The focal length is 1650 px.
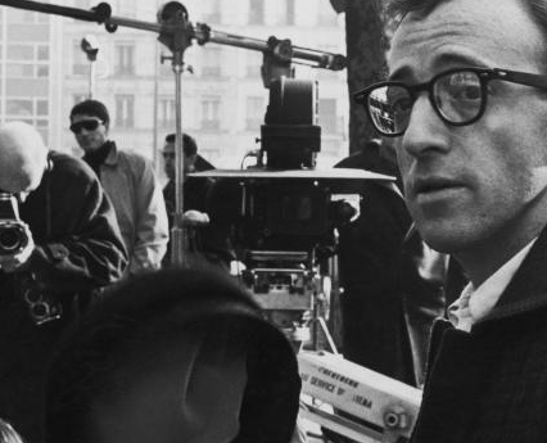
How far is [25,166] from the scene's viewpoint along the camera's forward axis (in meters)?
5.56

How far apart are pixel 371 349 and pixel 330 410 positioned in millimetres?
2859

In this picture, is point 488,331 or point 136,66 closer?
point 488,331

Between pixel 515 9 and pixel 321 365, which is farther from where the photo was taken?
pixel 321 365

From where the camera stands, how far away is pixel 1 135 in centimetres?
556

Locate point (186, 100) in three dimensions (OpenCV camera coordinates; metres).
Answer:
(-3.41, -4.75, 64.94)

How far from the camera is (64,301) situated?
563 centimetres

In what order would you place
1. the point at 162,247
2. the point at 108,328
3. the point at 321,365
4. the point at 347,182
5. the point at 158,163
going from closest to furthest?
1. the point at 108,328
2. the point at 321,365
3. the point at 347,182
4. the point at 162,247
5. the point at 158,163

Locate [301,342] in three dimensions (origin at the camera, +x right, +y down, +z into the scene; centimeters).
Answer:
(10, 44, 607)

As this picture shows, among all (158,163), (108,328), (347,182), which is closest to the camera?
(108,328)

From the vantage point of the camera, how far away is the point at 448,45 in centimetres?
199

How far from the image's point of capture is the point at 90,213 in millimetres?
5829

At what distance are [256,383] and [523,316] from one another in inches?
13.6

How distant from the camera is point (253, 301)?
6.11ft

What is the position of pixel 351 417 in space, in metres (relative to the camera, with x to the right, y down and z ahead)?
(0.21, 0.52, 4.38)

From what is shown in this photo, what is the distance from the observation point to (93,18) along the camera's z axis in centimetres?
717

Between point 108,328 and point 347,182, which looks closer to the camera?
point 108,328

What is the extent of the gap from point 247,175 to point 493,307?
4583mm

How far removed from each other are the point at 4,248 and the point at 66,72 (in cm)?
6445

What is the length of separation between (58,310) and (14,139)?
0.59 metres

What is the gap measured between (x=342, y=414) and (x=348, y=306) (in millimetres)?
2980

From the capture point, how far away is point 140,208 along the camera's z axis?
8221 mm

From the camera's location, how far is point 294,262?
21.3 feet
